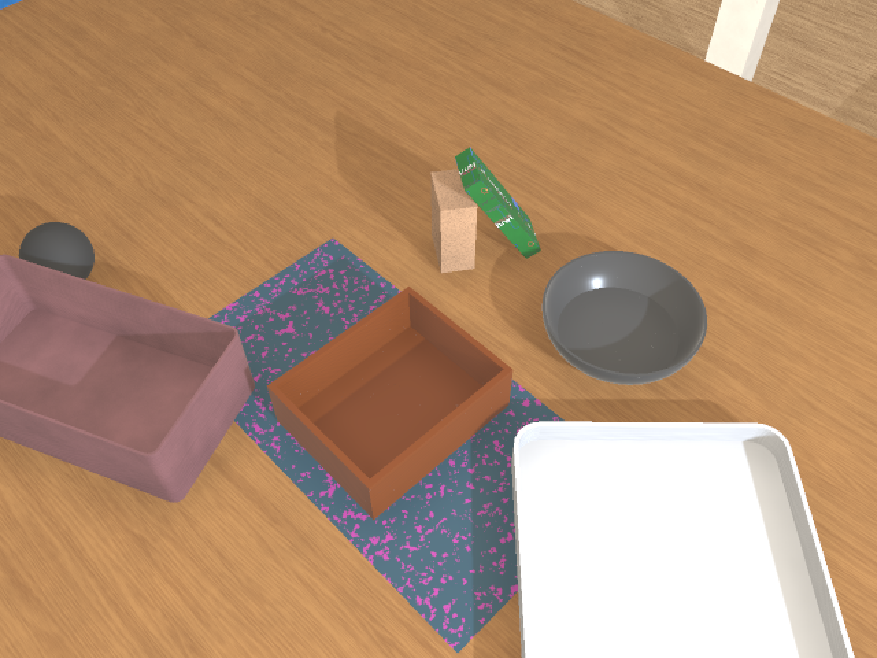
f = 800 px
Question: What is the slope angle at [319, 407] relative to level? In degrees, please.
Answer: 0

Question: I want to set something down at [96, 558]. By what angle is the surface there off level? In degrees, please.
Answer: 0

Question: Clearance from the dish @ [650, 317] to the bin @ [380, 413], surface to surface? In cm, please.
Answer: 5.8

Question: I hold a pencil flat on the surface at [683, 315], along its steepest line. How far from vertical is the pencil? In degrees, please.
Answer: 35

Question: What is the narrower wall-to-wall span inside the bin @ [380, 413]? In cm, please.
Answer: 11.8

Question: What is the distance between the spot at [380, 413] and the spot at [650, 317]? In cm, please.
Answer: 27.6

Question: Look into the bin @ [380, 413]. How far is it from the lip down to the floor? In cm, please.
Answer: 4.8

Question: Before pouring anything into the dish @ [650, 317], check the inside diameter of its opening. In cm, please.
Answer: 14.4

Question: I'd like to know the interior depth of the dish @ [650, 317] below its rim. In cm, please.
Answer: 3.3

